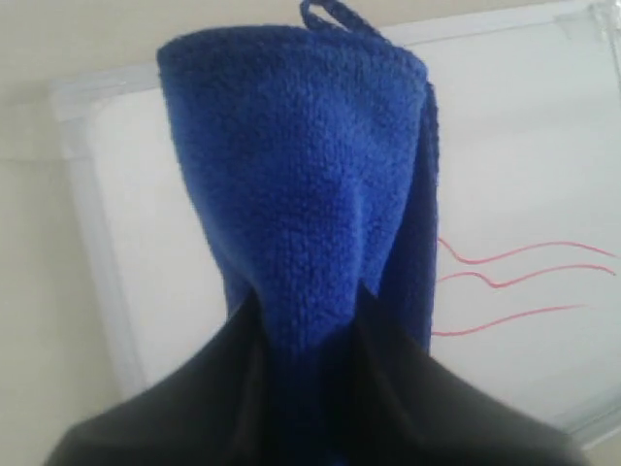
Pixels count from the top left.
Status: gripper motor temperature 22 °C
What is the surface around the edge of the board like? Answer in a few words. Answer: A plain beige surface
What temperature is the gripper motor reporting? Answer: The gripper motor is reporting 22 °C.
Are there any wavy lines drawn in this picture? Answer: Yes, there are some wavy lines drawn on the board.
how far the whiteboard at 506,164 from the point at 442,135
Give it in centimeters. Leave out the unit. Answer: 5.3
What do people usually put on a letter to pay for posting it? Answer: A postage stamp
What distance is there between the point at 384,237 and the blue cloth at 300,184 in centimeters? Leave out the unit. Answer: 3.0
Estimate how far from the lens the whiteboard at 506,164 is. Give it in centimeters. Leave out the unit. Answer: 34.0
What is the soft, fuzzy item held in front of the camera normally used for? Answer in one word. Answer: Wiping
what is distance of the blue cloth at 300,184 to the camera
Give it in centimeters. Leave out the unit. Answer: 9.8
